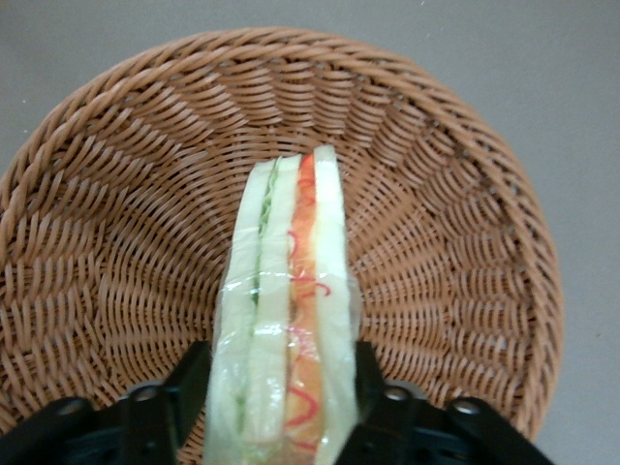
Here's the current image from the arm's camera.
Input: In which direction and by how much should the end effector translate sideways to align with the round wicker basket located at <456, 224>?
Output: My estimate is 9.5 cm right.
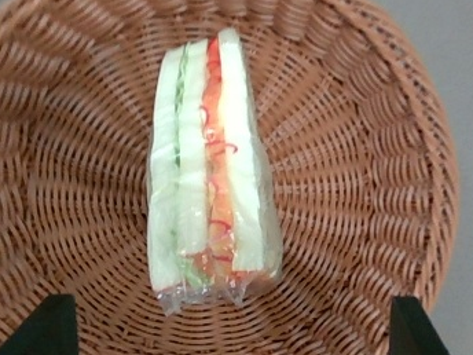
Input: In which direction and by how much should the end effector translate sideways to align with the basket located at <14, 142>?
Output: My estimate is 14.4 cm left.
